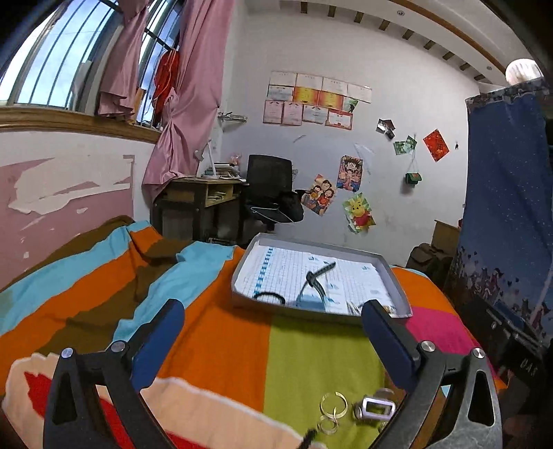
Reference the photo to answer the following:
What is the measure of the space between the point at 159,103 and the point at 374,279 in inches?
57.48

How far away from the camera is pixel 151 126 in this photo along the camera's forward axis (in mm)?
1001

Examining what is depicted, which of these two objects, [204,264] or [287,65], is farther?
[287,65]

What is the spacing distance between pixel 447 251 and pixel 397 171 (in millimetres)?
1157

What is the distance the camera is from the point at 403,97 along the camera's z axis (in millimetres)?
1709

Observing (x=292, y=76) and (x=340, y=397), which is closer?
(x=340, y=397)

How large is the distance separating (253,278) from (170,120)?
127.5cm

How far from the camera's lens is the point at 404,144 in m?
1.87

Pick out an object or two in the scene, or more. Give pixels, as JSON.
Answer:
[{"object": "barred window", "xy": [59, 66]}]

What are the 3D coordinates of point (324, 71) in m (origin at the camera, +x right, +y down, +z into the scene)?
(0.566, -1.886, 1.762)

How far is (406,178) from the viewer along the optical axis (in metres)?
1.96

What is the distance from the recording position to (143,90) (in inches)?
29.26

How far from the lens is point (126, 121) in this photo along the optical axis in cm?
73.3

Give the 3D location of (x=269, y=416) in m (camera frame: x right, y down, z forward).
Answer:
(-0.005, 0.234, 0.211)

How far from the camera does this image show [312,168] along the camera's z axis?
2.08m

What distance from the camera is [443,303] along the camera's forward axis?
16.33 inches

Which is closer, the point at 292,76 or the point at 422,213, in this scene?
the point at 292,76

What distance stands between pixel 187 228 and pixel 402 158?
7.331 ft
